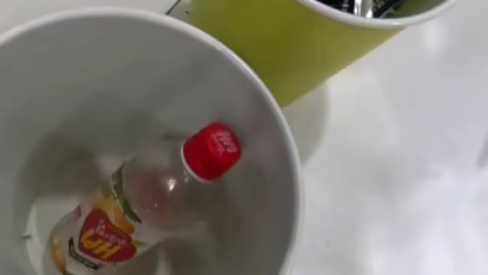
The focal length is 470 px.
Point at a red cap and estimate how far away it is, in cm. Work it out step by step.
Pixel: (211, 152)
Edge pixels: (189, 168), (234, 135)
Span in the image = sqrt((234 - 189)^2 + (168 - 135)^2) = 56 px
True span: about 3.7 cm
Depth = focal length * true span / span in the image = 470 * 3.7 / 56 = 31.1 cm
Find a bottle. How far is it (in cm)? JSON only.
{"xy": [151, 195], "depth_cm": 31.7}
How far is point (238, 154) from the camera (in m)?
0.31
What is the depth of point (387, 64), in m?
0.57
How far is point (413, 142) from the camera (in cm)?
55.9
